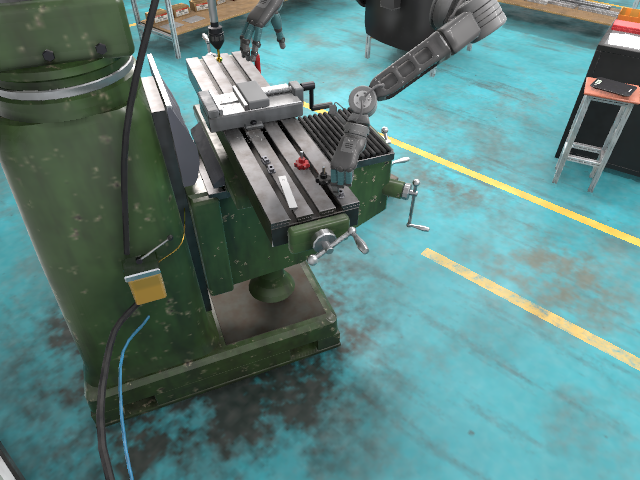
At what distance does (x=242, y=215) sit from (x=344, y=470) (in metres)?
1.028

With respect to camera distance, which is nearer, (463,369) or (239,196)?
(239,196)

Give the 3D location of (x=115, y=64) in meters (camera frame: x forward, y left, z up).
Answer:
(1.269, 0.542, 0.465)

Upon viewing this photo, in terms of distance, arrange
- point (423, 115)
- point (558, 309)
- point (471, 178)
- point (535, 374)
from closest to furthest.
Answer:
point (535, 374), point (558, 309), point (471, 178), point (423, 115)

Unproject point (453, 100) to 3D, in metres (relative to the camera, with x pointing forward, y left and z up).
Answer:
(4.102, -1.143, 1.195)

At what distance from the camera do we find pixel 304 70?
4.557m

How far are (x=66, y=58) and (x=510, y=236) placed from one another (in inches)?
94.93

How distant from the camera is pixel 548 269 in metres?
2.597

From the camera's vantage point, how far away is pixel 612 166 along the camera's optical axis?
10.639ft

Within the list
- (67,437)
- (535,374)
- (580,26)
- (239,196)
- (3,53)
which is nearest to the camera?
(3,53)

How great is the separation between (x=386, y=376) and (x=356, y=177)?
2.971 feet

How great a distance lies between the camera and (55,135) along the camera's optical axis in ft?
4.085

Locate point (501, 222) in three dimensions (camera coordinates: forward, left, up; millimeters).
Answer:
(2891, -1096, 106)

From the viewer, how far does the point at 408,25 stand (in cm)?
159.9

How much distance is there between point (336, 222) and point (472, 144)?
2.640m

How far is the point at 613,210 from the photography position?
2.983 metres

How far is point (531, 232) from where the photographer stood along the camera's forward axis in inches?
111.19

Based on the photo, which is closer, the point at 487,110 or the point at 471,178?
the point at 471,178

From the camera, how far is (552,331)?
228.8cm

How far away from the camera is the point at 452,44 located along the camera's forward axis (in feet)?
3.748

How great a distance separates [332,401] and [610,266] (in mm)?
1733

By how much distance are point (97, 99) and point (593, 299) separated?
2400mm

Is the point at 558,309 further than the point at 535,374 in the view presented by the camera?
Yes
